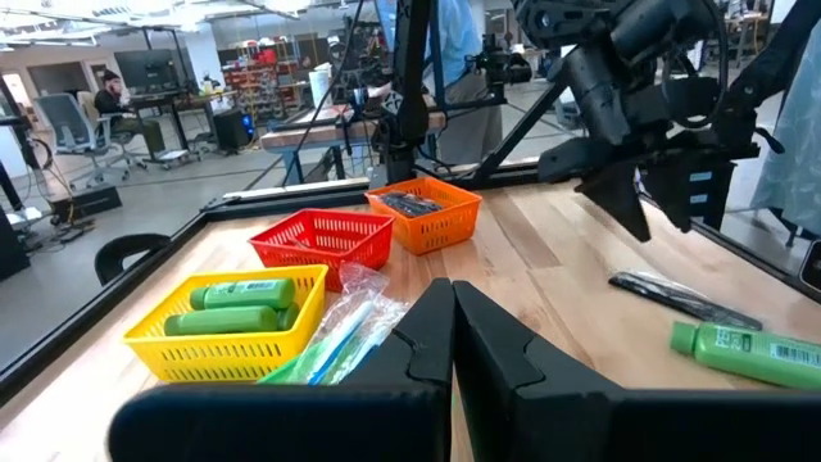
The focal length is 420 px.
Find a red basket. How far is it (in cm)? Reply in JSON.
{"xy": [343, 236], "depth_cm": 56.0}
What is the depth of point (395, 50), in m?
0.633
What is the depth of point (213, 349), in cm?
33.6
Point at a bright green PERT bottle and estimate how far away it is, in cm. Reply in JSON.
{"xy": [771, 358], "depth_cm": 27.7}
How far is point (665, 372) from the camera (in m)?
0.308
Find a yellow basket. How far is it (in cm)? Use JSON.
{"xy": [228, 357], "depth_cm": 33.9}
